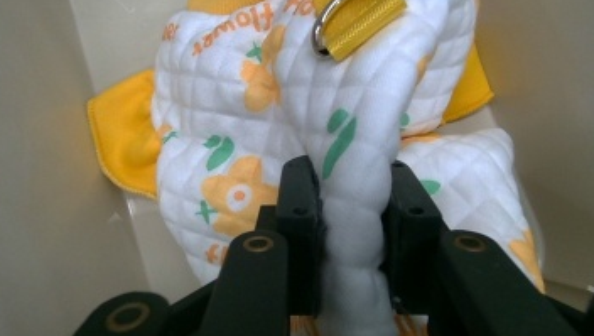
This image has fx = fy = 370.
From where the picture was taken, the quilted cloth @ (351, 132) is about 7.9 centimeters away.
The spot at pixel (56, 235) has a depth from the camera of 12.2 centimeters.
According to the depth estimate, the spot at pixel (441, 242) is 7.0 centimeters from the camera.
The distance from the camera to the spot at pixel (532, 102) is 14.2 centimeters.
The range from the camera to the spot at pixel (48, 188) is 12.5 centimeters.
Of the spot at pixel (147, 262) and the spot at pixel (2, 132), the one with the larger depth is the spot at pixel (147, 262).
